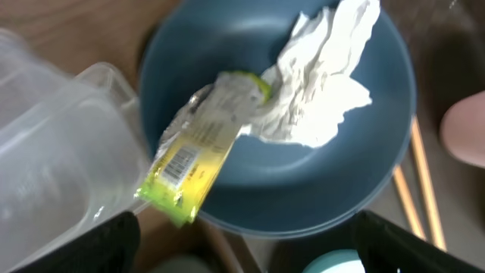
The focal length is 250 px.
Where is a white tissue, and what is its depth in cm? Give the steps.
Location: (317, 92)
Endpoints: (279, 55), (367, 89)
Apparent size = sqrt((367 - 279)**2 + (89 - 55)**2) = 94 px
True size ~ 7.3 cm
Distance from the camera = focal length * true size / apparent size = 250 * 7.3 / 94 = 19.4 cm
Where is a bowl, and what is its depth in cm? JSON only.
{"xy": [290, 189], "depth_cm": 22.0}
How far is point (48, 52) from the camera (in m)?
0.254
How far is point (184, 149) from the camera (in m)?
0.181
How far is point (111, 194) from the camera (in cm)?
23.8
